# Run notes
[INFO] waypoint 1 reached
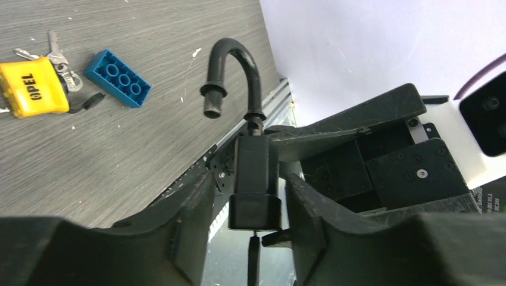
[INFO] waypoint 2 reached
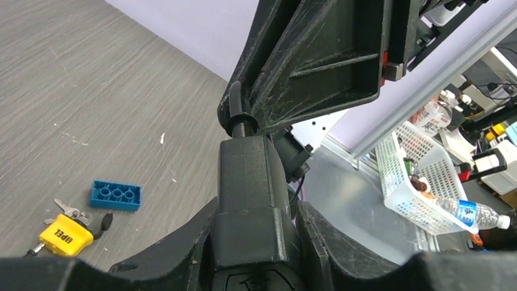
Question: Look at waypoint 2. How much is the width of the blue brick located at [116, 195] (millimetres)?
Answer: Around 38 mm.

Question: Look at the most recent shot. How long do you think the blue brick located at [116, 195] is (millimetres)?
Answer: Around 67 mm.

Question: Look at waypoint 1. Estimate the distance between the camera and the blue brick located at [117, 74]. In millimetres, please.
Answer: Around 292 mm.

